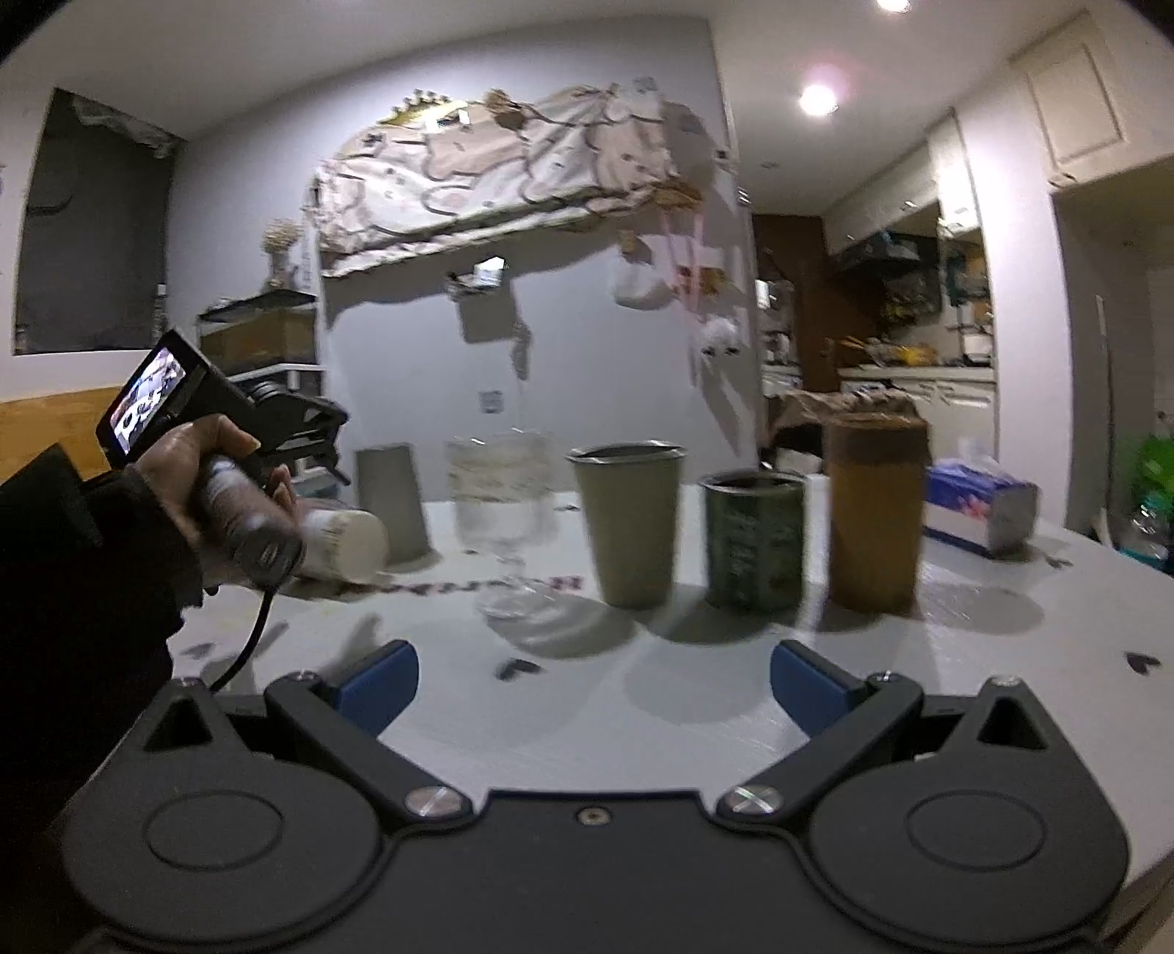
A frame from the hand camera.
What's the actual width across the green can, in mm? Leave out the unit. 65
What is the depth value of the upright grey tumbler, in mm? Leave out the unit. 350
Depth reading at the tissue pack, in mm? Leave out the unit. 362
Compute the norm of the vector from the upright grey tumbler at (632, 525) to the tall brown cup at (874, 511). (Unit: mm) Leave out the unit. 153
